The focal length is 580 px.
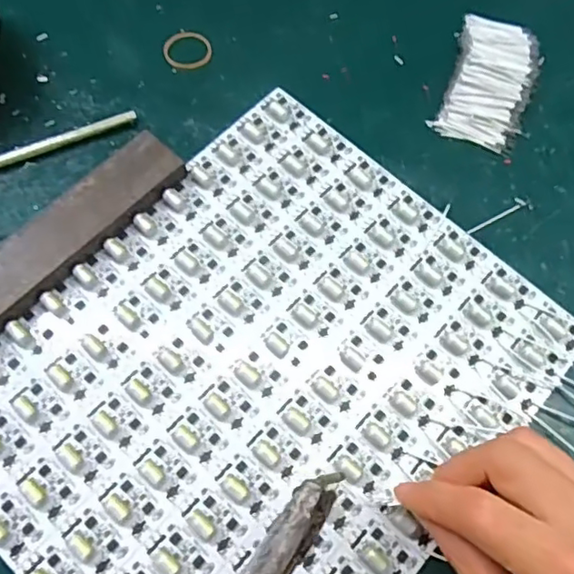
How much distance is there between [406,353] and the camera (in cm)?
31.7

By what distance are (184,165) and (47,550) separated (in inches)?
8.47

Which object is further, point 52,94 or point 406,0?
point 406,0

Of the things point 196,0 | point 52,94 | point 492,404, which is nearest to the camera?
point 492,404

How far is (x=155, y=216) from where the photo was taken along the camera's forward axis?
34.1 cm

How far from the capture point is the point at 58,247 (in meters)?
0.318

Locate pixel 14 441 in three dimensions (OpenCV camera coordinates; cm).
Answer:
(-13.6, 7.7, 29.2)

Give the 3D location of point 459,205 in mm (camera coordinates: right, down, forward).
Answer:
(104, -49, 354)

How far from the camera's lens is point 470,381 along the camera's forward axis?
12.35 inches

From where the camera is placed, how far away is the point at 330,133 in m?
0.367

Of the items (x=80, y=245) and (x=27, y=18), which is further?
(x=27, y=18)

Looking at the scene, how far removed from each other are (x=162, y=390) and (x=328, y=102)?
0.684 ft

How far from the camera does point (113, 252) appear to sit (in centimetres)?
32.6

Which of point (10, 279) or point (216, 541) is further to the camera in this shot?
point (10, 279)

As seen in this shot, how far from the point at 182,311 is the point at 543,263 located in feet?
0.695

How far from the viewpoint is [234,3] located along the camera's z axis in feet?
1.342

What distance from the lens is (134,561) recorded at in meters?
0.275

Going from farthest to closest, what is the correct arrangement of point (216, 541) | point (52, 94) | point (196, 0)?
1. point (196, 0)
2. point (52, 94)
3. point (216, 541)

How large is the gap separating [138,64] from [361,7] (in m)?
0.158

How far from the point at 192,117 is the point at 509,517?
283mm

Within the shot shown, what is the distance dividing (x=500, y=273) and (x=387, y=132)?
0.114m

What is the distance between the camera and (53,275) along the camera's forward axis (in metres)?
0.318

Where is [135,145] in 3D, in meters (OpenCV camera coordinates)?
(-0.089, -0.083, 0.343)
